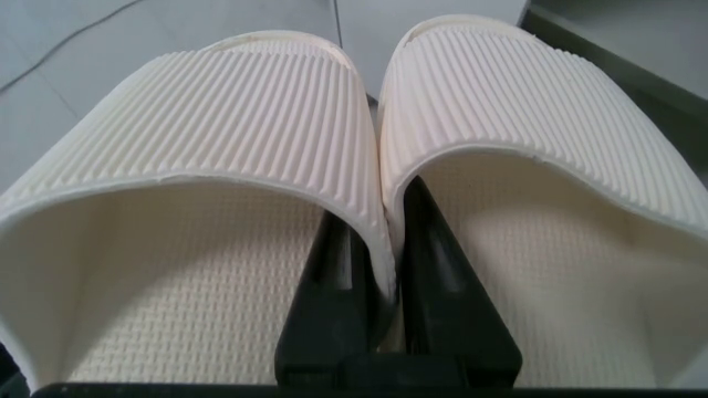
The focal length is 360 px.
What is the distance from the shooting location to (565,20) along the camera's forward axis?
1.284ft

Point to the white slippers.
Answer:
[254, 122]
